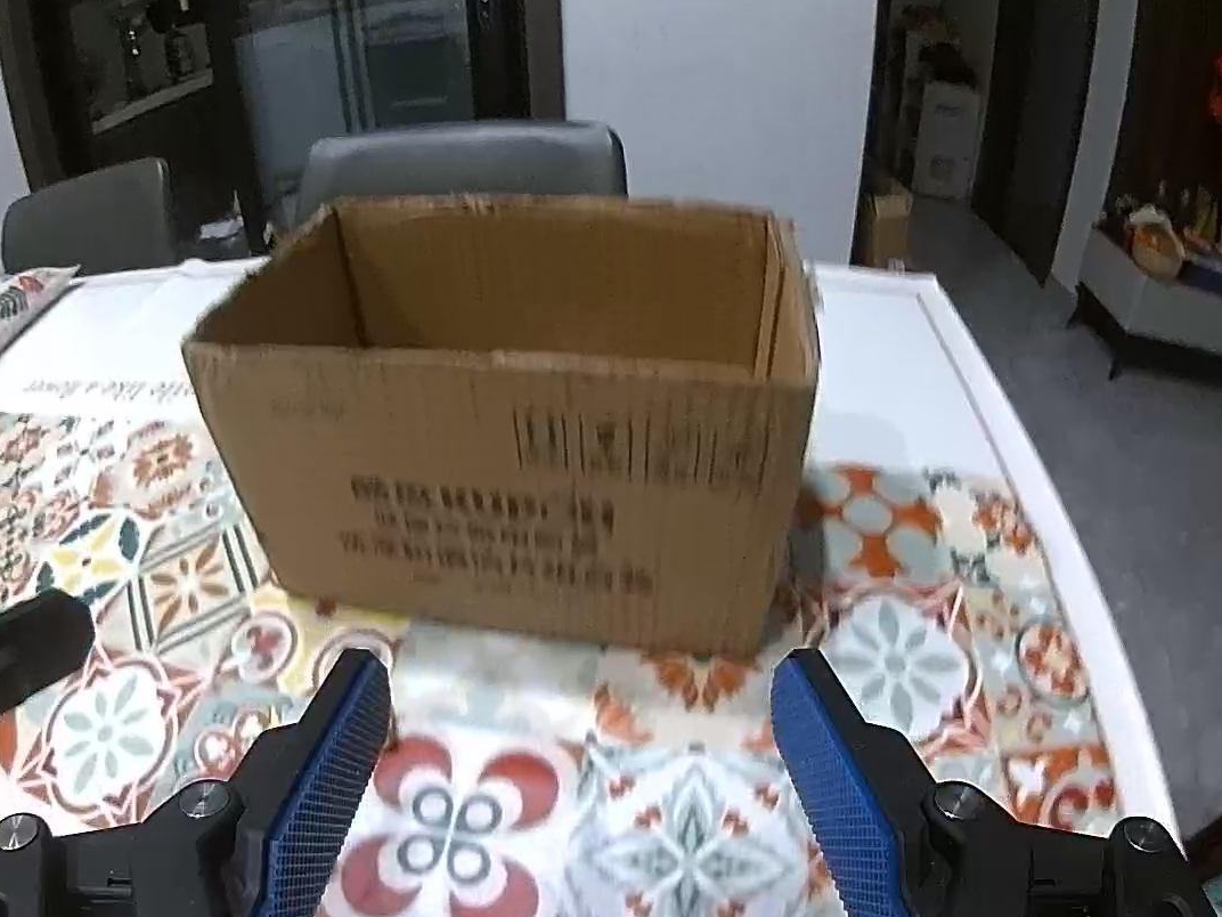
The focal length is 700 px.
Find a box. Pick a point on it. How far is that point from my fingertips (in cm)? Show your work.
Where the fingertips would meet: pixel (586, 662), depth ≈ 12.9 cm
Box: pixel (542, 416), depth ≈ 22.0 cm
Ahead = object depth - fingertip depth = 22.0 - 12.9 = 9.1 cm
Right of the fingertips ≈ -1.3 cm
Down from the fingertips ≈ -5.3 cm
Total distance = √(ahead² + right² + down²) = √(9.1² + (-1.3)² + (-5.3)²) = 10.6 cm
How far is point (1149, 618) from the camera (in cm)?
108.9
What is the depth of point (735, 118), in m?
1.203
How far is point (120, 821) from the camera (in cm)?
23.1
